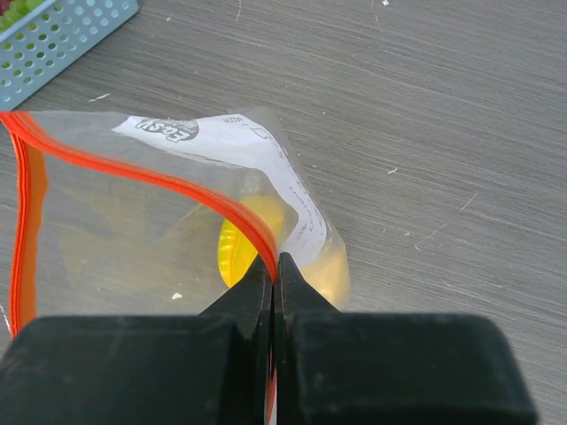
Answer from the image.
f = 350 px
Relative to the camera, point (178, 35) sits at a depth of 40.6 centimetres.
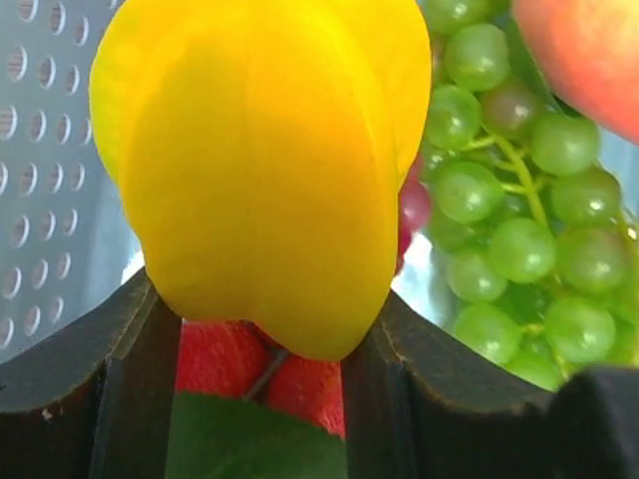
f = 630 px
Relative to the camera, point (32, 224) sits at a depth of 17.0 centimetres.
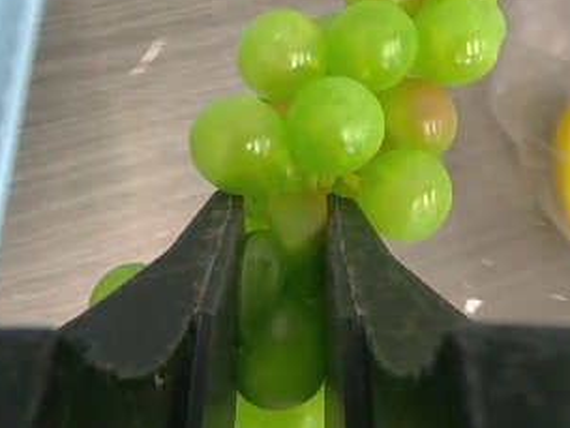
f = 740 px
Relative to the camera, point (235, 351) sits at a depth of 11.5 centimetres.
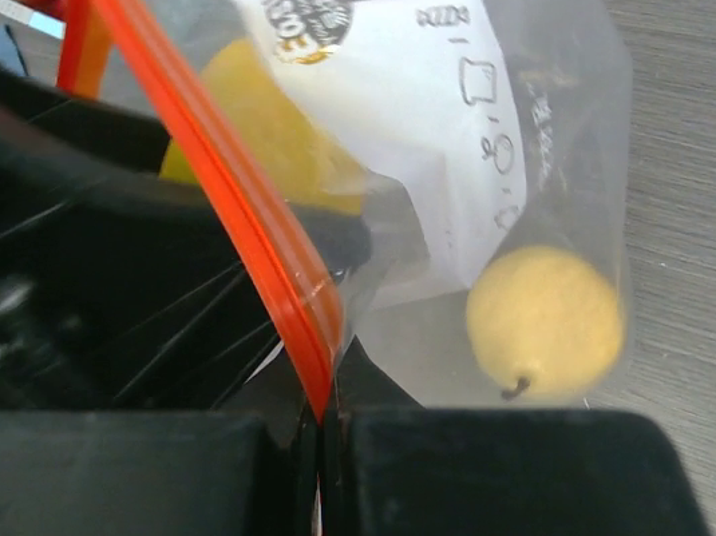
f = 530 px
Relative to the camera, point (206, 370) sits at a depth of 12.1 centimetres.
